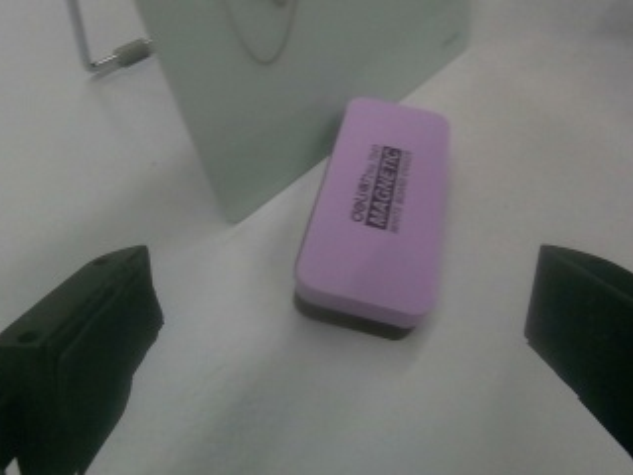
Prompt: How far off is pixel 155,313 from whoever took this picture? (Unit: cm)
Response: It's roughly 8.9 cm from the lens.

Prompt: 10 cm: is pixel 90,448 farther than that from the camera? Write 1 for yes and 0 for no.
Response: 0

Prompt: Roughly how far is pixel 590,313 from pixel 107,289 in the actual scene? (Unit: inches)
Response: That's roughly 3.4 in.

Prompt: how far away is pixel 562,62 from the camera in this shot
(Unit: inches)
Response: I'd say 11.7 in.

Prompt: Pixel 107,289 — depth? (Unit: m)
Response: 0.074 m from the camera.

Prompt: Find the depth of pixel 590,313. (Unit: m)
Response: Somewhere near 0.078 m.

